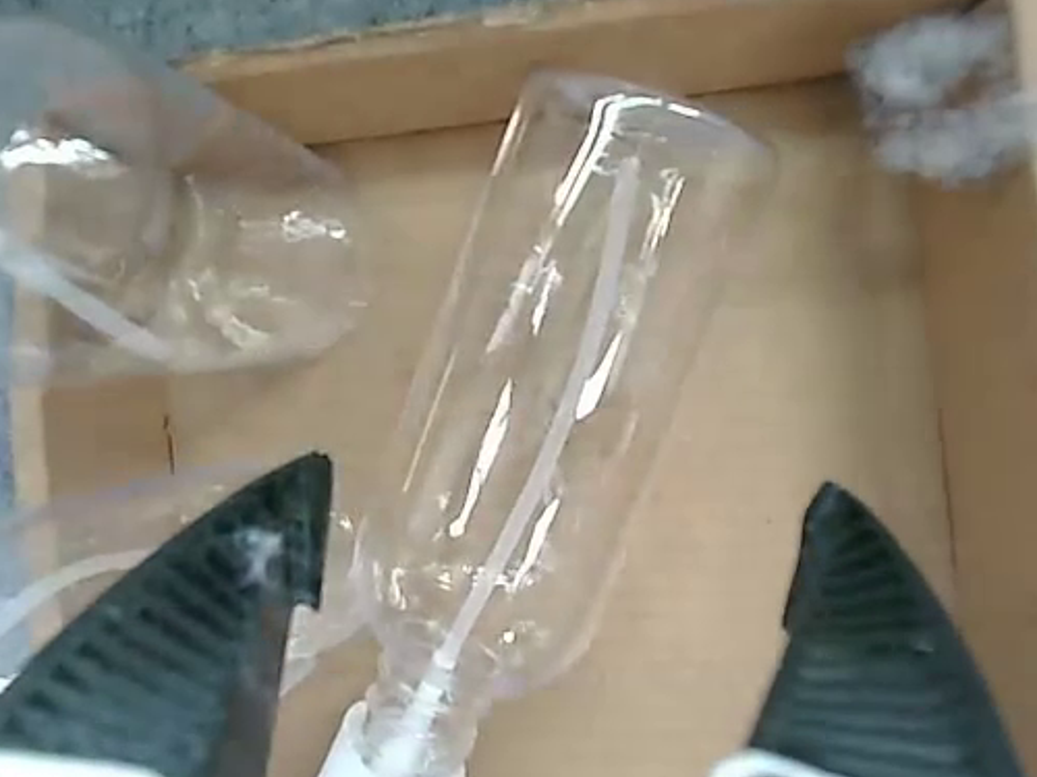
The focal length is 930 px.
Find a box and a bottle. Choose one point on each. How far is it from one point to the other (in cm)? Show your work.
Box: pixel (876, 359), depth ≈ 15.9 cm
Bottle: pixel (525, 371), depth ≈ 17.0 cm
Offset across the image ≈ 5.8 cm
Depth offset = 17.0 − 15.9 = 1.1 cm
Straight-line distance = √(offset across the image² + depth offset²) = √(5.8² + 1.1²) = 5.9 cm
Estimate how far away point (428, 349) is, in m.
0.174
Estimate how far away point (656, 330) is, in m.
0.165
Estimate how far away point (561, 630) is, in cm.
16.8
